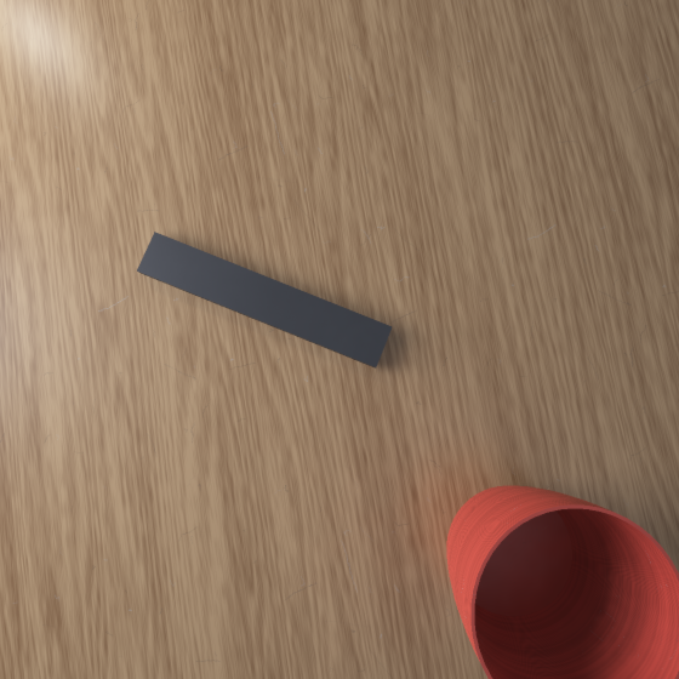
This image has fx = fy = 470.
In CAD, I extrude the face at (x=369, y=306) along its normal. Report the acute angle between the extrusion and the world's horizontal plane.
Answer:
90 deg
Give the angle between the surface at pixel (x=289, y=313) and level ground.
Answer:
0 deg
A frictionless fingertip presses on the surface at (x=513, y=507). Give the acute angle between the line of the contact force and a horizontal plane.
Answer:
2 deg
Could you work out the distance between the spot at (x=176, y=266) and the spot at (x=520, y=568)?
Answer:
28.8cm
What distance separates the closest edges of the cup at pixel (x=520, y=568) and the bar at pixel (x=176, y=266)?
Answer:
9.8cm
